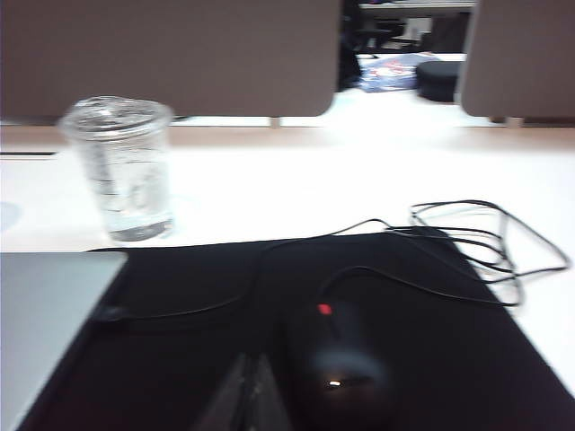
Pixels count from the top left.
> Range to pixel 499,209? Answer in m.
Approx. 0.467 meters
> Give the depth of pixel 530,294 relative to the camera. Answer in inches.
Approx. 13.5 inches
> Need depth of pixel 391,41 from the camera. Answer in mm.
Approx. 3451 millimeters
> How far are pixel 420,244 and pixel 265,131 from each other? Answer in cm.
Approx. 39.6 centimeters
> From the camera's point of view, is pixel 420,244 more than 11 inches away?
Yes
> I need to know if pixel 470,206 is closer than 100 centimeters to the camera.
Yes
